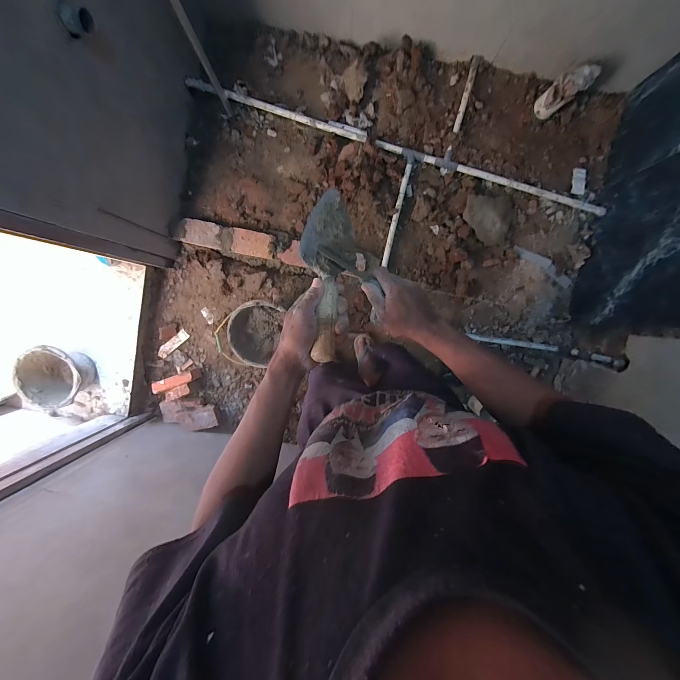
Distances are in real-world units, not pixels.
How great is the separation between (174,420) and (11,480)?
0.56 metres

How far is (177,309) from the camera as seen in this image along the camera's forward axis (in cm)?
142.6

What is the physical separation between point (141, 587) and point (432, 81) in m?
1.79

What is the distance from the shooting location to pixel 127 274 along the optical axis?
4.293 ft

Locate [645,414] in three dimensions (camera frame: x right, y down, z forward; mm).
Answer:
(1051, 255, 1026)

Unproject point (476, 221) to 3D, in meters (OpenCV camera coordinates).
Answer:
(0.631, -0.549, 1.374)

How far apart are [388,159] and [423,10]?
0.52 meters

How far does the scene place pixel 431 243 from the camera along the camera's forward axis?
1.37m

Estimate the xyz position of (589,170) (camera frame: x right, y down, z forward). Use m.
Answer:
(1.121, -0.760, 1.336)

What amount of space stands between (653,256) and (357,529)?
4.676 ft

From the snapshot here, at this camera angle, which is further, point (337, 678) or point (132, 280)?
point (132, 280)

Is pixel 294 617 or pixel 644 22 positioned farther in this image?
pixel 644 22

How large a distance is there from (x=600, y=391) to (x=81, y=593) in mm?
1614

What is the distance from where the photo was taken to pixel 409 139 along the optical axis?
131.1cm

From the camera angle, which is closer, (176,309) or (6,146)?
(6,146)

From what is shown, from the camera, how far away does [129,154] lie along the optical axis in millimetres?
1029

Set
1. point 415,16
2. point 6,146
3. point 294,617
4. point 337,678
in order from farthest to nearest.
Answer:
point 415,16 > point 6,146 > point 294,617 > point 337,678

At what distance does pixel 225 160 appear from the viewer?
1309 millimetres

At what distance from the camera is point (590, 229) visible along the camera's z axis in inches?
53.12

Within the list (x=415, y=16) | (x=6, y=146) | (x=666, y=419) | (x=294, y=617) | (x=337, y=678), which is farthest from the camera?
(x=415, y=16)

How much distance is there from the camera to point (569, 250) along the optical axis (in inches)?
53.31

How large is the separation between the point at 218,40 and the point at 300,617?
5.793ft

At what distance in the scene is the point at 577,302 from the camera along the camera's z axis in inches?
51.73
